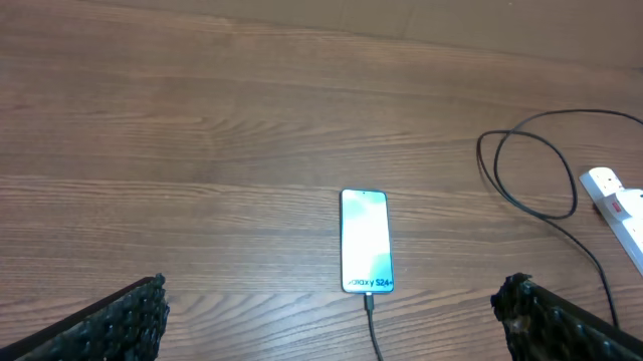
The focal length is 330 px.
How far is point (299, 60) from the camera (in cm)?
63.9
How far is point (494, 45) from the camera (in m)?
0.761
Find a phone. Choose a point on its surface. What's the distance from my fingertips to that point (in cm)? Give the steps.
Where the fingertips would meet: pixel (319, 296), depth ≈ 9.5 cm
Phone: pixel (366, 241), depth ≈ 49.2 cm
Ahead = object depth - fingertip depth = 49.2 - 9.5 = 39.7 cm
Right of the fingertips ≈ 6.7 cm
Down from the fingertips ≈ 5.7 cm
Distance = sqrt(ahead^2 + right^2 + down^2) = sqrt(39.7^2 + 6.7^2 + 5.7^2) = 40.7 cm
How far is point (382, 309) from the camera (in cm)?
45.7
